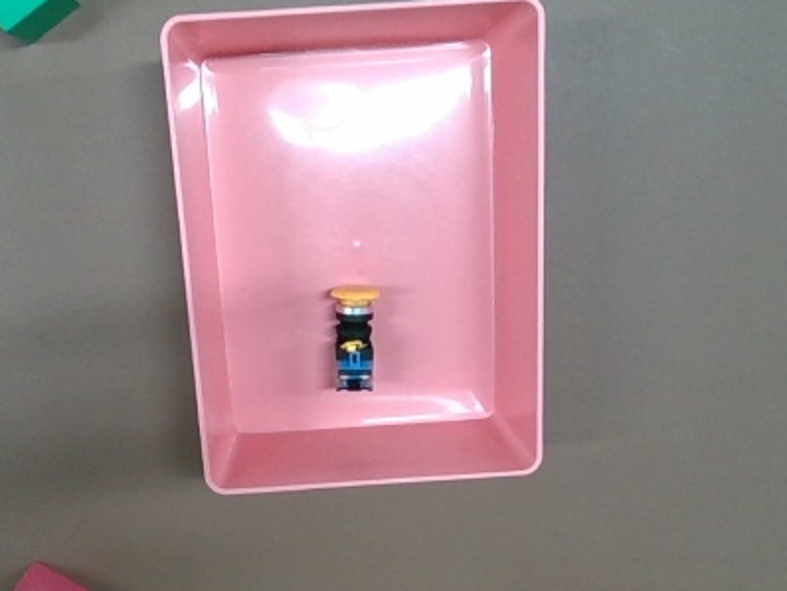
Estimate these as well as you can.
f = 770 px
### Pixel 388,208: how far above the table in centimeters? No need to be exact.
about 0 cm

